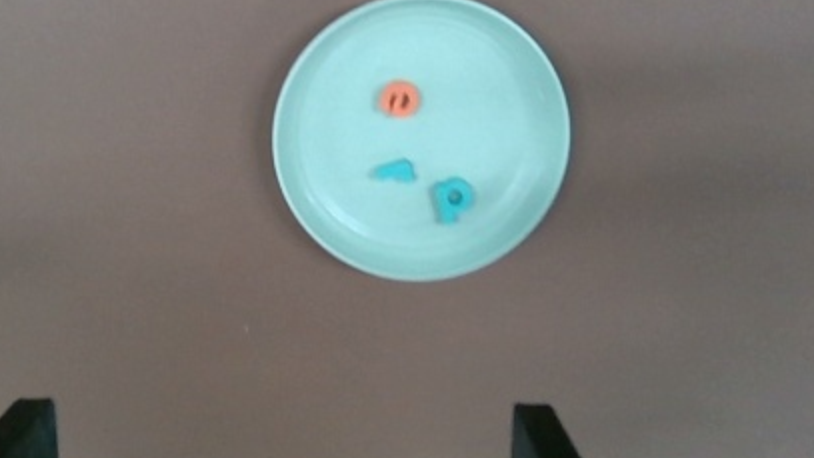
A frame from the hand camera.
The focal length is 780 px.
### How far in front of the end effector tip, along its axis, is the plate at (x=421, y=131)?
~0.379 m

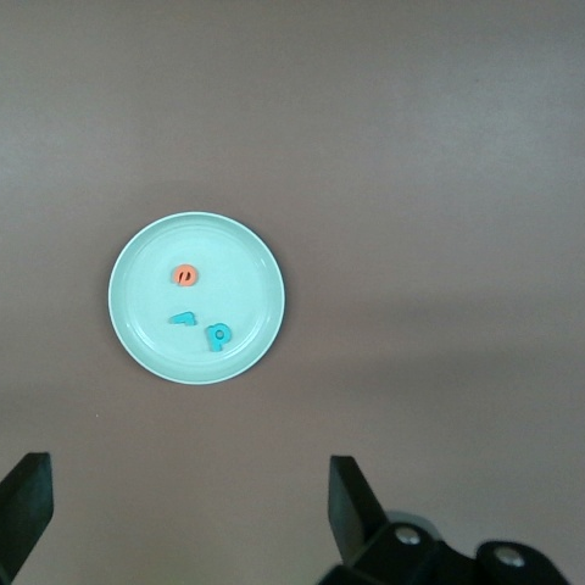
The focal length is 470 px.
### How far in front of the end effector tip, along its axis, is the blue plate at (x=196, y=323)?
~0.396 m

